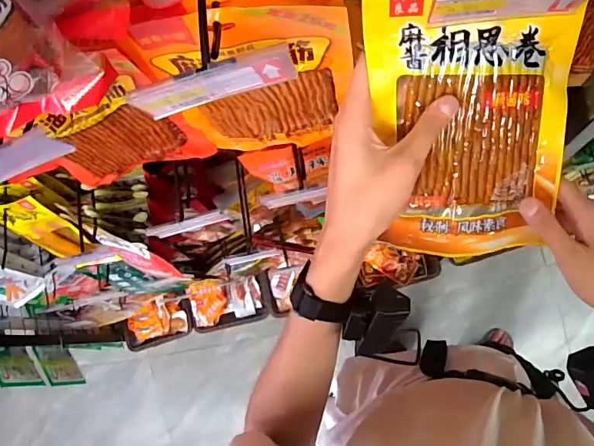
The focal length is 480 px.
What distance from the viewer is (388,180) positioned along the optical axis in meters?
0.34

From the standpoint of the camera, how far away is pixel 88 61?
244 millimetres

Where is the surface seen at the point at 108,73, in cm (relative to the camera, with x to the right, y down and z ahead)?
(-11.4, -8.1, 25.0)

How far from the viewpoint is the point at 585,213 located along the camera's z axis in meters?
0.34

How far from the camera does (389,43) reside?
317 millimetres

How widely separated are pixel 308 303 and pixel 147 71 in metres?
0.23

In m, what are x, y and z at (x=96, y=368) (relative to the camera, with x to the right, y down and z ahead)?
(-0.867, 0.599, 1.797)

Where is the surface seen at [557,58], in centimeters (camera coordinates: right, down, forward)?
(19.8, -12.9, 31.1)

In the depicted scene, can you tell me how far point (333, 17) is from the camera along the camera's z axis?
30.2 centimetres

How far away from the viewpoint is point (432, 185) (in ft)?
1.24

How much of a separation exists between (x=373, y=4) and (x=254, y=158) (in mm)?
334

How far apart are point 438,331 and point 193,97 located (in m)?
1.65

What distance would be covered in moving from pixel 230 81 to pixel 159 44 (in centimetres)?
10.1

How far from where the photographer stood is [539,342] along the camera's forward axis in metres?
1.56

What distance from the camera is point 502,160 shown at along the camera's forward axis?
14.09 inches

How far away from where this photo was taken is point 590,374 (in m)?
0.35

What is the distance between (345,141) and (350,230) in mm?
66

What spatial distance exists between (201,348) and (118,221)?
1.06m
